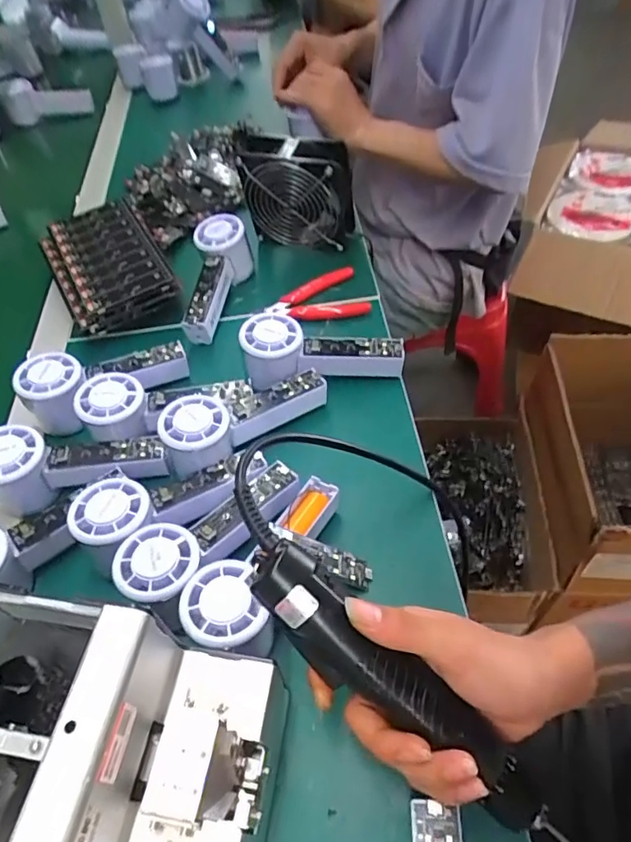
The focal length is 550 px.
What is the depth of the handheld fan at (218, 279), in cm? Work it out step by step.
Edge pixels: (227, 213), (210, 344)
Real span ≈ 14.4 cm
Span in pixels = √((227 - 210)² + (344 - 213)²) = 132 px
Distance = focal length · real span / span in pixels = 550 · 14.4 / 132 = 60.0 cm
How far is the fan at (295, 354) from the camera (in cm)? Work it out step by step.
Edge pixels: (244, 358), (402, 343)
Real span ≈ 14.7 cm
Span in pixels = √((402 - 244)² + (358 - 343)²) = 159 px
Distance = focal length · real span / span in pixels = 550 · 14.7 / 159 = 50.8 cm
